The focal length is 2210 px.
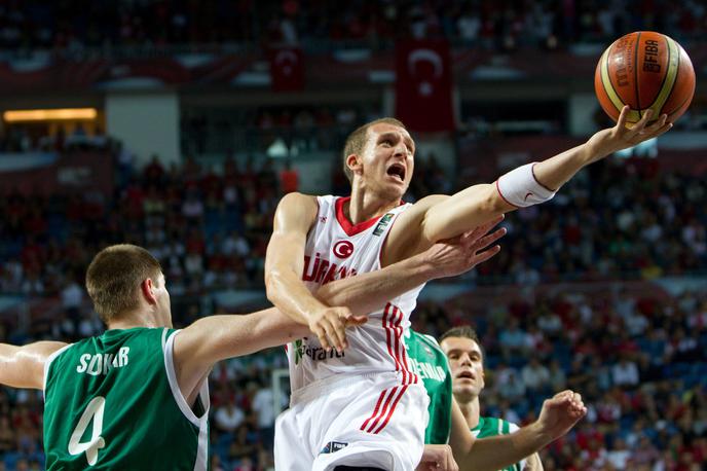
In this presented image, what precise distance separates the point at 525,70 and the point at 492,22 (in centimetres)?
248

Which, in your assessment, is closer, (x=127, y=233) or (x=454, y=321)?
(x=454, y=321)

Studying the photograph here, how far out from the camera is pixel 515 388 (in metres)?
36.4

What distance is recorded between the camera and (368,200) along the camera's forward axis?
38.3 feet

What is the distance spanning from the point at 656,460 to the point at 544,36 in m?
26.3

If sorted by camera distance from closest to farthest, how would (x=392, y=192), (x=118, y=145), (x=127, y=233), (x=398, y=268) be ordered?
1. (x=398, y=268)
2. (x=392, y=192)
3. (x=127, y=233)
4. (x=118, y=145)

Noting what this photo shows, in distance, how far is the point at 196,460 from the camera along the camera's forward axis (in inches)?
357

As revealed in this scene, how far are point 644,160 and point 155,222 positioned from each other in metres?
13.3

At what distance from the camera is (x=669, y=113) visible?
33.3 ft

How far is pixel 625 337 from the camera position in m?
40.0

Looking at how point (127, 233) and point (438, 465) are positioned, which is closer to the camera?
point (438, 465)

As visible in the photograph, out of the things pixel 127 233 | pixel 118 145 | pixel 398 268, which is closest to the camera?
pixel 398 268

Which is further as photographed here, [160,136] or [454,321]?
[160,136]

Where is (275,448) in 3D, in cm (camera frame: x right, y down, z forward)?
(-38, 105, 1088)

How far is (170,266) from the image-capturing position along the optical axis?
44.0m

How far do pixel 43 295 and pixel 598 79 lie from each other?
93.8ft

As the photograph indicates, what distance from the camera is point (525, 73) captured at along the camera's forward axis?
5744cm

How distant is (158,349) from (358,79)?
48271 millimetres

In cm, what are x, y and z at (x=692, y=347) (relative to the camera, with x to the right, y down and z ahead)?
(611, 201, 3984)

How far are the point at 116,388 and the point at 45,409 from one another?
55 centimetres

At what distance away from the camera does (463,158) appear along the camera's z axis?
178 feet

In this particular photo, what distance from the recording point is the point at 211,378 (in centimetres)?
3575

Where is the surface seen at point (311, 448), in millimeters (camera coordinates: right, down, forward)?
(-200, 1026, 10617)
